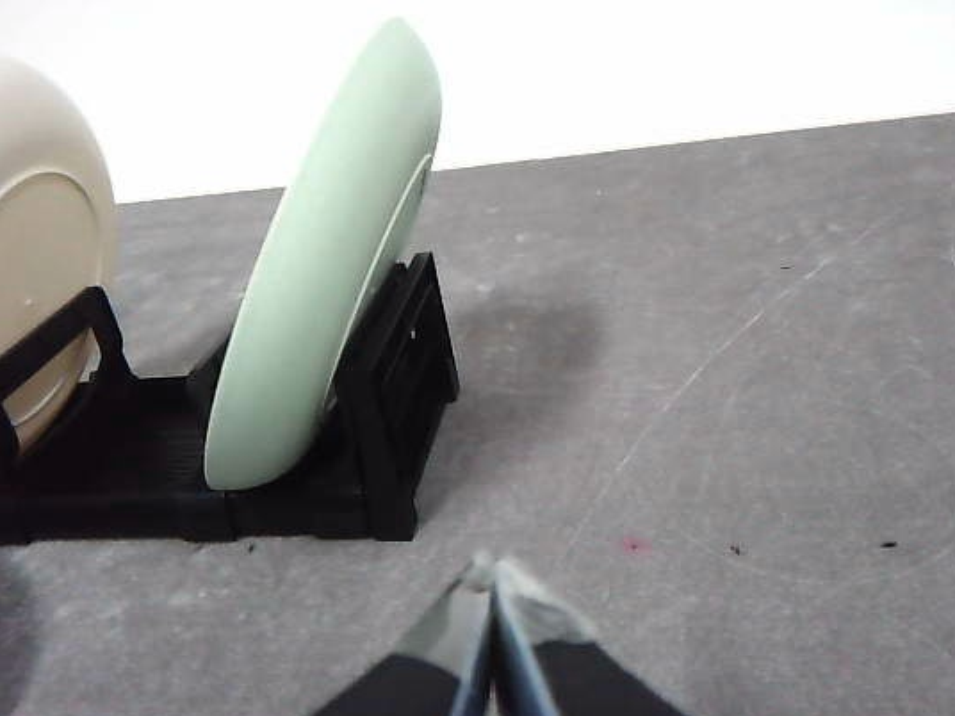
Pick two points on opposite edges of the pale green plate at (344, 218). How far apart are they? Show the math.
Actual size ≈ 17.4 cm
Edge pixels: (215, 488), (425, 51)
Size in pixels = √((425 - 215)² + (488 - 51)²) = 485 px
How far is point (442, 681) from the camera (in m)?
0.089
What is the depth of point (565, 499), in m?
0.336
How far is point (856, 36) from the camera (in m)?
0.653
